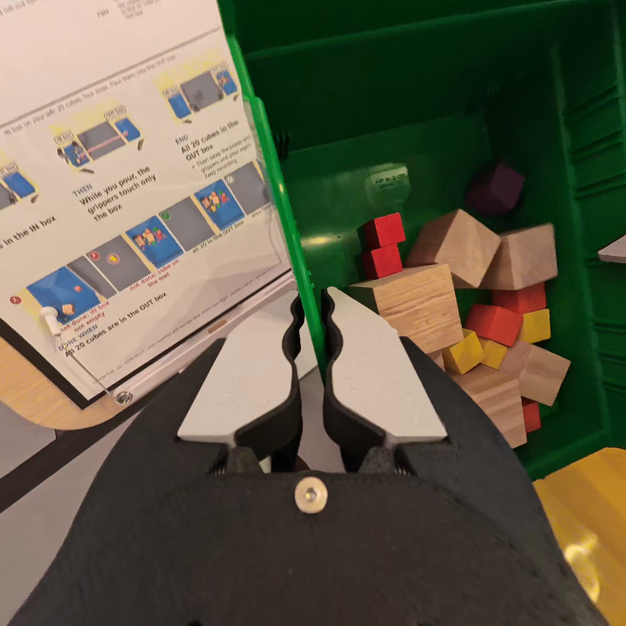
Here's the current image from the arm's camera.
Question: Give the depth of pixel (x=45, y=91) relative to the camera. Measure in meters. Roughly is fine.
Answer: 0.19 m

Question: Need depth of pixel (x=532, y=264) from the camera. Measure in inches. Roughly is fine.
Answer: 7 in

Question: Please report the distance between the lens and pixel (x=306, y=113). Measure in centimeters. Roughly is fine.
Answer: 15 cm

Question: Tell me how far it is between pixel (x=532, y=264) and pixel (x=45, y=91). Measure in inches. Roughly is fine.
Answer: 15 in

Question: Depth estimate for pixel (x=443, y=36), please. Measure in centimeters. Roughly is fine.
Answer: 13 cm

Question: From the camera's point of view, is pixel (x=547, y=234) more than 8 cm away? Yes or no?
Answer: yes

